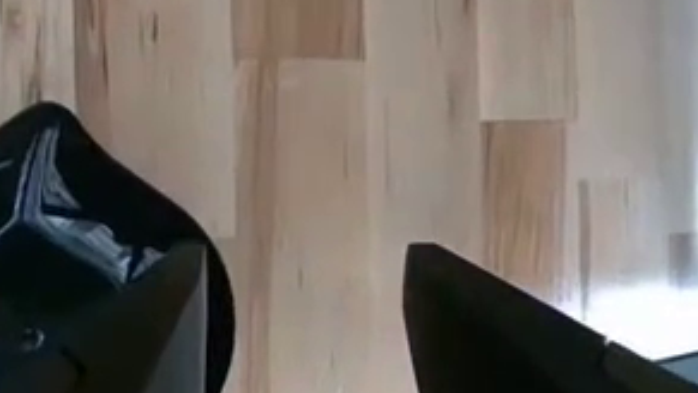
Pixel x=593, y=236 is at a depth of 0.291 m.
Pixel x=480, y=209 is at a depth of 0.263 m.
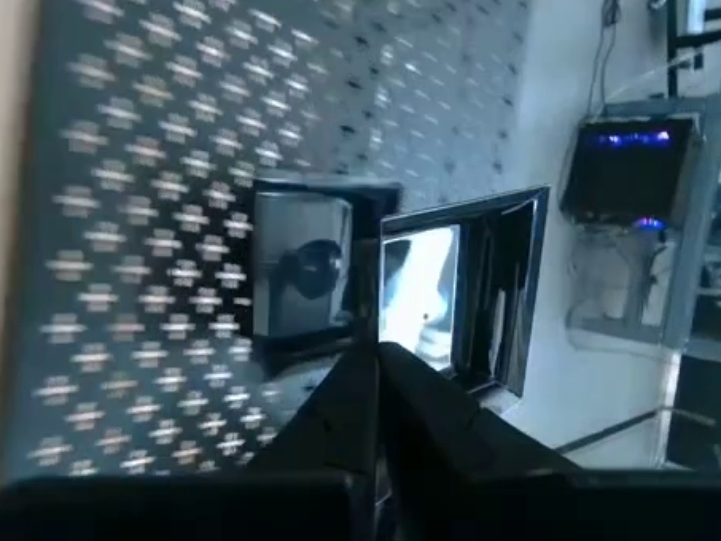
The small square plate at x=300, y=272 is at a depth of 0.175 m.
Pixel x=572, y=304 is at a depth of 2.690 m.
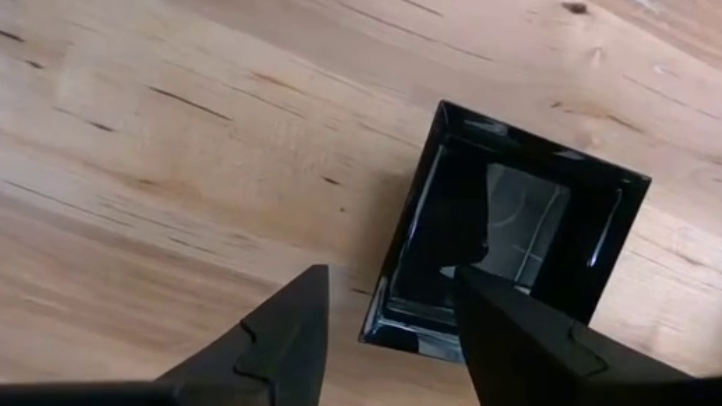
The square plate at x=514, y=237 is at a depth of 0.129 m.
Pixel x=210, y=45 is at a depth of 0.107 m.
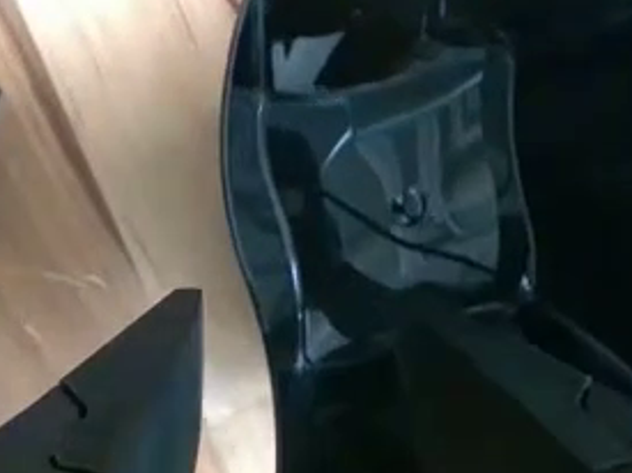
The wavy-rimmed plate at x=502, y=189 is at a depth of 0.123 m.
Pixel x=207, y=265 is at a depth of 0.132 m.
